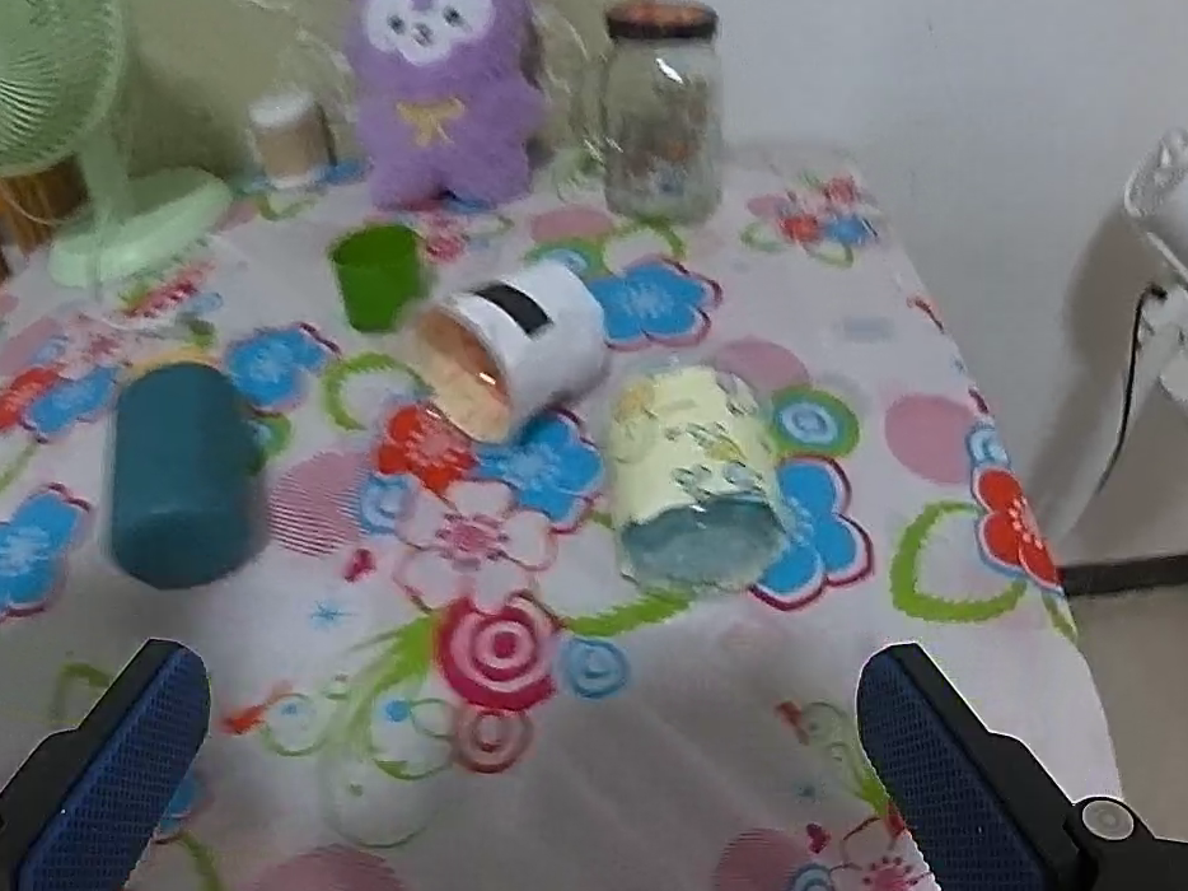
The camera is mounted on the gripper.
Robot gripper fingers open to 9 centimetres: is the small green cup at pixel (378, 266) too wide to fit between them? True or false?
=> false
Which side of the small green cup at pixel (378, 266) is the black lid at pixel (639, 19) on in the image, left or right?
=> right
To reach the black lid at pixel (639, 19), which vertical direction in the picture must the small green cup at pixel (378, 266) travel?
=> up
